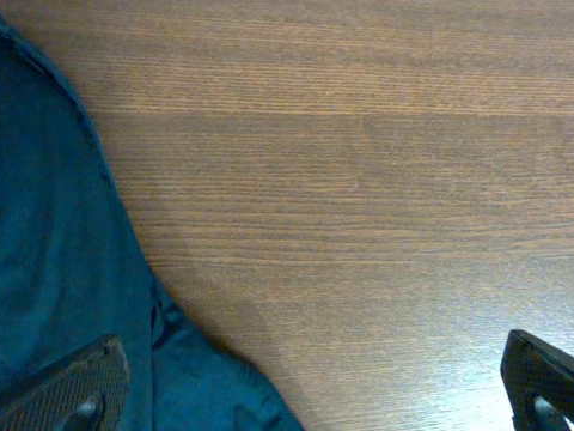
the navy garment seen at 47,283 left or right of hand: left
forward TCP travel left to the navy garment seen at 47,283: 0.115 metres
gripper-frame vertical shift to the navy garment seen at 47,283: 0.063 metres down
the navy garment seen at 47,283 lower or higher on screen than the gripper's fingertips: higher
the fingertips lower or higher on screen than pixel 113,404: higher
